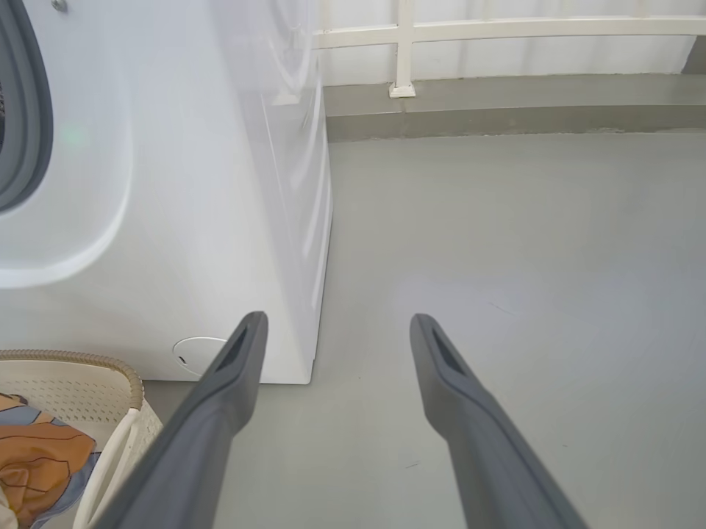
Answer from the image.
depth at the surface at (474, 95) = 40.0 inches.
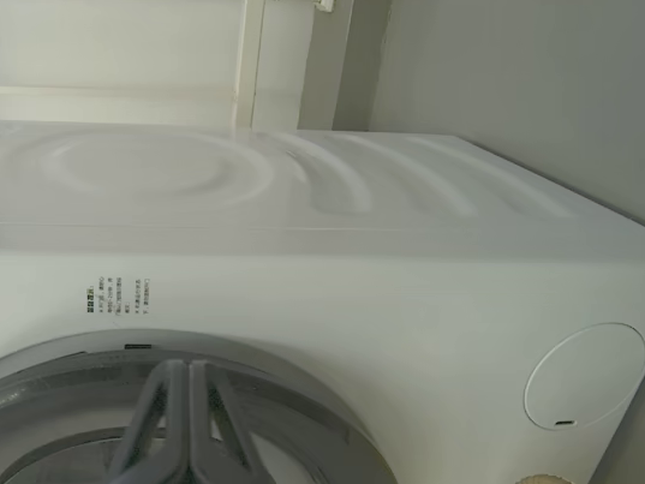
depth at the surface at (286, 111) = 48.4 inches.
